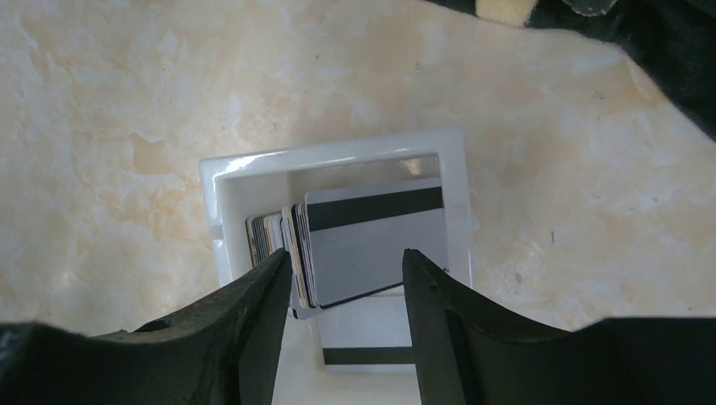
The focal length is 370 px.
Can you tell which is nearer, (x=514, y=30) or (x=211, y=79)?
(x=514, y=30)

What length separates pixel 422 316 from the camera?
111 mm

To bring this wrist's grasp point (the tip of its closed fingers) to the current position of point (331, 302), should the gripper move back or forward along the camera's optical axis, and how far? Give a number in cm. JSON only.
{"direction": "forward", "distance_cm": 2.7}

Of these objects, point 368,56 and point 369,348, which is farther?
point 369,348

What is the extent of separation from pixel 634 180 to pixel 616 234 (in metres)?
0.031

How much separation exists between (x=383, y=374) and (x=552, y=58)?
22.3cm

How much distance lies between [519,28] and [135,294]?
326 mm

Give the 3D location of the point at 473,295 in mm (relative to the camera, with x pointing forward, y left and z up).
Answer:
(95, -30, -24)

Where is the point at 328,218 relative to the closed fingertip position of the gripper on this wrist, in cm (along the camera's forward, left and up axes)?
(2.2, 1.0, 1.4)

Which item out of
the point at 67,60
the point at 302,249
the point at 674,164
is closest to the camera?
the point at 302,249

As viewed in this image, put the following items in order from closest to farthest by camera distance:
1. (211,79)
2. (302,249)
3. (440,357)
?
1. (440,357)
2. (302,249)
3. (211,79)

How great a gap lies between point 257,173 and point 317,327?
0.135 metres

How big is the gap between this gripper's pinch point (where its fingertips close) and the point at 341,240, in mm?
27

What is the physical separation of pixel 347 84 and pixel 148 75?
0.146 metres

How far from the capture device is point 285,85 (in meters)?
0.236

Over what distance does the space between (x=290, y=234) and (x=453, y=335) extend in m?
0.112

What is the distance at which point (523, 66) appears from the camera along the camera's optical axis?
0.205 metres

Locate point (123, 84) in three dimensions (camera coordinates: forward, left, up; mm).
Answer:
(261, 169, 87)

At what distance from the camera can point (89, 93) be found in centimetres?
26.8

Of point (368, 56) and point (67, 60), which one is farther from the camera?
point (67, 60)

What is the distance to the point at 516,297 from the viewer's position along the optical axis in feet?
0.733

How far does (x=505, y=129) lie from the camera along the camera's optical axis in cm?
21.1

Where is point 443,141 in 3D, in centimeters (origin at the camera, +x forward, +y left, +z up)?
(16.3, -3.8, 2.8)

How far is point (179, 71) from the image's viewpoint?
250 millimetres

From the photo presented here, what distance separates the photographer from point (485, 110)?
8.36 inches

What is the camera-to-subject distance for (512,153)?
0.213 meters

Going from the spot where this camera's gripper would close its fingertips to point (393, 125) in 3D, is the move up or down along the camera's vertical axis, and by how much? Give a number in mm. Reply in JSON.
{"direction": "up", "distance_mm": 69}
